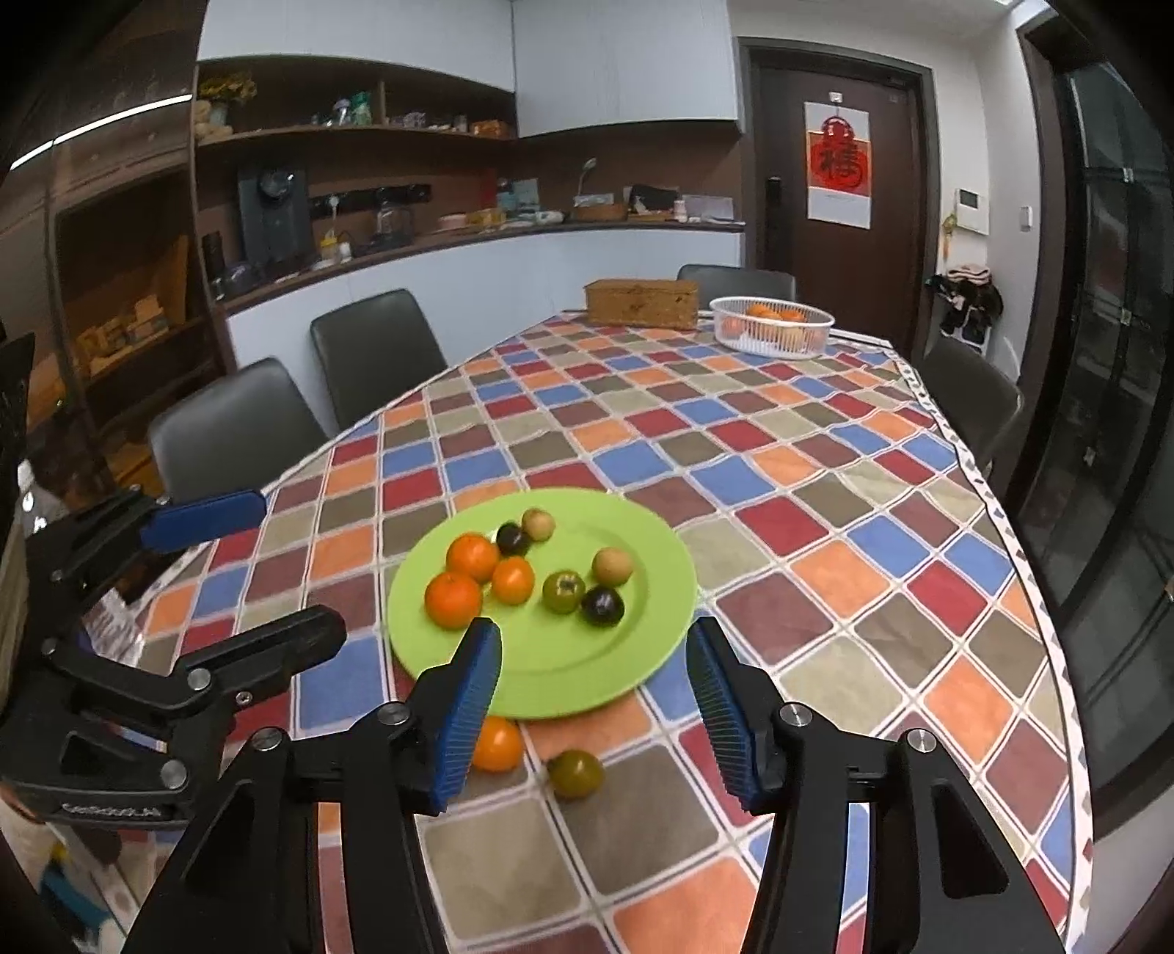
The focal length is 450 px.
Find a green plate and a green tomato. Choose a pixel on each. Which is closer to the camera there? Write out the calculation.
Green plate: pixel (560, 667), depth: about 27.0 cm
Green tomato: pixel (564, 588), depth: about 29.9 cm
Comparison: 27.0 < 29.9
Closer: green plate
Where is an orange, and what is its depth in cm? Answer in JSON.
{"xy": [454, 594], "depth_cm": 28.6}
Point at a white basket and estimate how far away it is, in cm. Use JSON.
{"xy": [756, 336], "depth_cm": 79.5}
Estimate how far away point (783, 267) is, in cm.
196.9
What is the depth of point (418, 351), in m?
1.18
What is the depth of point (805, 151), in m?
1.55
